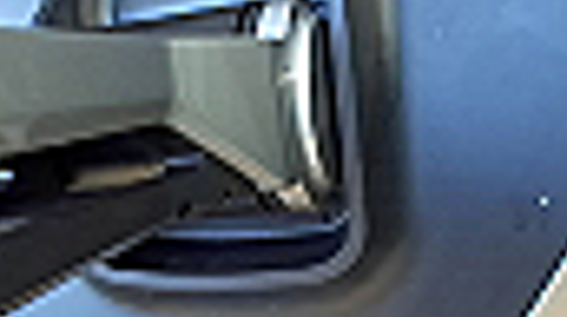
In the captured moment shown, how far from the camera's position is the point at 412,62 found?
36.4cm

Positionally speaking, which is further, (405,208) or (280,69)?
(405,208)

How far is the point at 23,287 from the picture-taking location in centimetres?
17.3

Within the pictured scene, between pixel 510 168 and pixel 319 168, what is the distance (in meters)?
0.119

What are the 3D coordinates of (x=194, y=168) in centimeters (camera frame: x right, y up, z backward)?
(-3.9, -0.5, -26.2)

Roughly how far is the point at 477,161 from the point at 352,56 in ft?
0.322

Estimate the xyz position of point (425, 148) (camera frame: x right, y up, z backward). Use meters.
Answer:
(0.086, 0.006, -0.361)

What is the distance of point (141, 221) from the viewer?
22.8cm

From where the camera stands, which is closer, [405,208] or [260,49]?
[260,49]

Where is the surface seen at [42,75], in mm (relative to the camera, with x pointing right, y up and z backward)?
(-67, 23, -170)

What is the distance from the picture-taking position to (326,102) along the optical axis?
33.5 centimetres

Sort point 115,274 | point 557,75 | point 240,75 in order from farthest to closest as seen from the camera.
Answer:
point 115,274 > point 557,75 > point 240,75

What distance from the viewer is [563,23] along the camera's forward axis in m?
0.343

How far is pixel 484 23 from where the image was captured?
1.163ft

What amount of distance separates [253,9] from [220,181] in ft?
0.354

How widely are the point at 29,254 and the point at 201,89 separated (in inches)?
3.95

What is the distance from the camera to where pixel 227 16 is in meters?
0.335

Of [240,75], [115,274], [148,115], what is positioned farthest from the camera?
[115,274]

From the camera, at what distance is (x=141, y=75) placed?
0.214 meters

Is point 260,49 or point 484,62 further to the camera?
point 484,62

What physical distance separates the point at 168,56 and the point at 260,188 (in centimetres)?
9.3

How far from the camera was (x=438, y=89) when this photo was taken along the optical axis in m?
0.360

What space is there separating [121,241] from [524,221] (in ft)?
0.793
